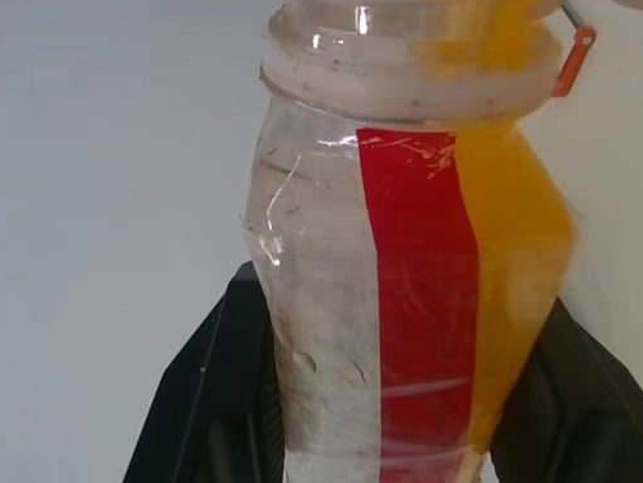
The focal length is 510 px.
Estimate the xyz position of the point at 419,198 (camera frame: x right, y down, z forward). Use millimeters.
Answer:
(12, -5, 62)

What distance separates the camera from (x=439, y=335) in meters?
0.06

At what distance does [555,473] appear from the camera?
6.5cm

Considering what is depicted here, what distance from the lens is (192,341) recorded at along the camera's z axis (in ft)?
0.24

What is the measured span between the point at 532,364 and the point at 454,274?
1.8 cm

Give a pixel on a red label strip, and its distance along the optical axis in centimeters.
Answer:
(417,322), 6.1 centimeters

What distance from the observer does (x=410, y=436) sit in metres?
0.07

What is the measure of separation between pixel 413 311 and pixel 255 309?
2.5 centimetres

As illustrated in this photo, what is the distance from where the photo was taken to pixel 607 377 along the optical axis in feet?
0.20

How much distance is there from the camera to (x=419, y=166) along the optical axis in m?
0.06

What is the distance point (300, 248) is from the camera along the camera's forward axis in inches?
2.45

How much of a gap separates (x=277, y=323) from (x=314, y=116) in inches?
1.10

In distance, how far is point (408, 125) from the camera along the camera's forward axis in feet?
0.20

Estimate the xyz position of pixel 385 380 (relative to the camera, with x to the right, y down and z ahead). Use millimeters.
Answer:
(8, 18, 66)
